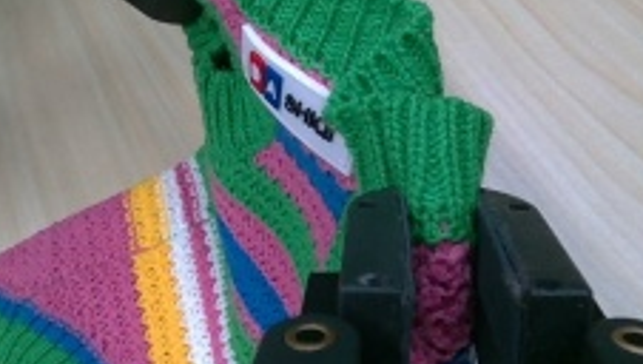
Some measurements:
Query: How far back from the lens is the surface at 524,12 in millimetres? Just the number.
Result: 267
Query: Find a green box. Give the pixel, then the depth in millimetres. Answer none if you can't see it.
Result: none
Query: How much further from the camera does the surface at 581,211 appear to be than the green ribbed cuff located at 419,157 in millimetres? Just the number. Answer none if you can't see it.
Result: 118
Query: What's the as-the-crow-flies distance from the surface at 226,314 to the surface at 416,24 in millimetres? Just the number.
Result: 129
Query: Locate the white label with one point. Answer none if you can't see it.
Result: 291,98
